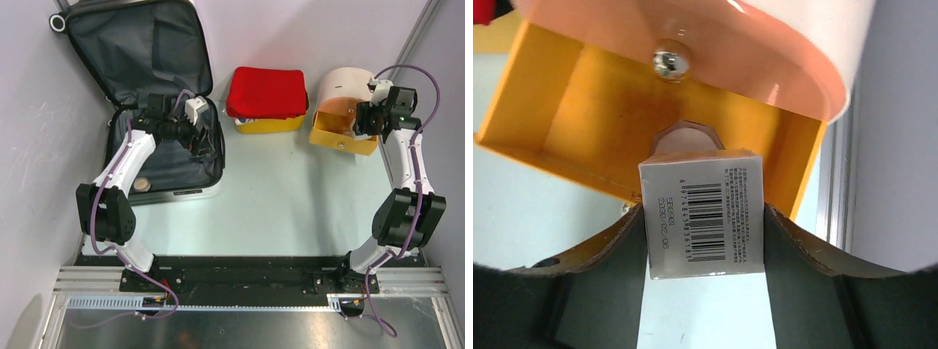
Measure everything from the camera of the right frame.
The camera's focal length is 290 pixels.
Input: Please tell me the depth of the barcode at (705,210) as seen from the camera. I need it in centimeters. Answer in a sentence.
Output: The depth of the barcode at (705,210) is 13 centimeters.
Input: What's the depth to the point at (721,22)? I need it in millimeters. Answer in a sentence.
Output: The distance from the camera to the point at (721,22) is 122 millimeters.
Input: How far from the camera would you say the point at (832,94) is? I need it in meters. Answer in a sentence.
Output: The distance between the lens and the point at (832,94) is 0.15 meters.
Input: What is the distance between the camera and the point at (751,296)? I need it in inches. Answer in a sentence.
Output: Seen from the camera, the point at (751,296) lies at a depth of 14 inches.
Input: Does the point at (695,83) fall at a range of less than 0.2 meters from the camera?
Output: No.
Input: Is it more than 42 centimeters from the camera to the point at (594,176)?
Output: No.
